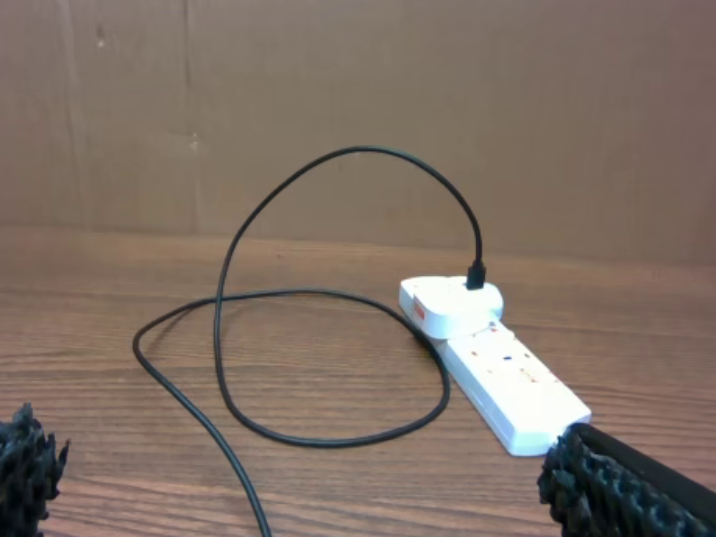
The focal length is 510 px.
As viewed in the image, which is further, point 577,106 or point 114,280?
point 577,106

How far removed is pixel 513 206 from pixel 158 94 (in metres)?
0.44

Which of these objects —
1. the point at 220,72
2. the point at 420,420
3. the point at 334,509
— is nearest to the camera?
the point at 334,509

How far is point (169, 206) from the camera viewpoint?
2.012 feet

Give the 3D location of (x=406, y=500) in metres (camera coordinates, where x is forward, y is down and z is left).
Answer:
(0.304, 0.137, -0.028)

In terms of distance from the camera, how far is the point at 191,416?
347 millimetres

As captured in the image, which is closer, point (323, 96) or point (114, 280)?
point (114, 280)

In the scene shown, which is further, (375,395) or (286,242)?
(286,242)

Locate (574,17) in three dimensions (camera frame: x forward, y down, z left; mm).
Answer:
(540, -260, -224)

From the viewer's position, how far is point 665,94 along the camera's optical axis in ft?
1.88

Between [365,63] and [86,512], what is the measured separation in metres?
0.48

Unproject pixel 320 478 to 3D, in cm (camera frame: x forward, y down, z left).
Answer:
(31.2, 12.9, 2.4)

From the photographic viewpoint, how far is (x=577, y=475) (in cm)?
9.3

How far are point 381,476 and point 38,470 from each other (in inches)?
10.31

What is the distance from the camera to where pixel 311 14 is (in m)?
0.53

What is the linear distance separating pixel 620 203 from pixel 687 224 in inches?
3.44

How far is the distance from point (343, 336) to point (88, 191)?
1.281 ft

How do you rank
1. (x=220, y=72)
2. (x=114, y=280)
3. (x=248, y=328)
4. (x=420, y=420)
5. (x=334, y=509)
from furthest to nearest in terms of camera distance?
(x=220, y=72) → (x=114, y=280) → (x=248, y=328) → (x=420, y=420) → (x=334, y=509)

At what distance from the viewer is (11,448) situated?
75 millimetres

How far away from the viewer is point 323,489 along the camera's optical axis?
0.998 ft

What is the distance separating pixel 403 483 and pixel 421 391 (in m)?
0.09

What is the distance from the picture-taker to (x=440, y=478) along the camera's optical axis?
1.053ft

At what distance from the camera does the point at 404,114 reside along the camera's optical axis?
576mm
